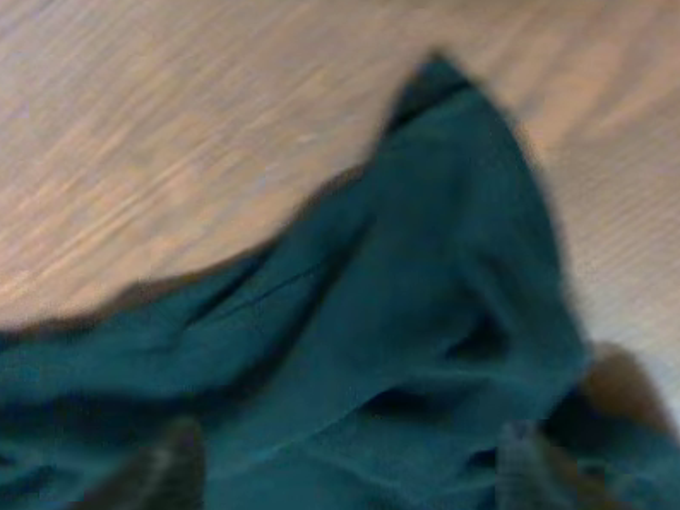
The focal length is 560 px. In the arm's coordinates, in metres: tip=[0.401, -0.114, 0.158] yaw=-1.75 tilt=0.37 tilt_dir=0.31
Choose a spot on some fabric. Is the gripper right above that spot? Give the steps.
Fabric: pixel (351, 355)
Where the gripper would land: (415, 306)
Error right in the image ≈ -0.026 m
Error up in the image ≈ -0.020 m
Image right, in the arm's axes = (cos(yaw), sin(yaw)) = (cos(-1.75), sin(-1.75)) = (-0.178, -0.984)
Image up, in the arm's axes = (-sin(yaw), cos(yaw)) = (0.984, -0.178)
Move = error right × image right + error up × image up = -0.026 × (-0.178, -0.984) + (-0.020) × (0.984, -0.178) = (-0.015, 0.029) m
New position = tip + move = (0.401, -0.114) + (-0.015, 0.029) = (0.386, -0.085) m
Length of the move = √((-0.015)² + 0.029²) = 0.033 m
Lined up (within 0.02 m)? 0.033 ≥ 0.02, so no
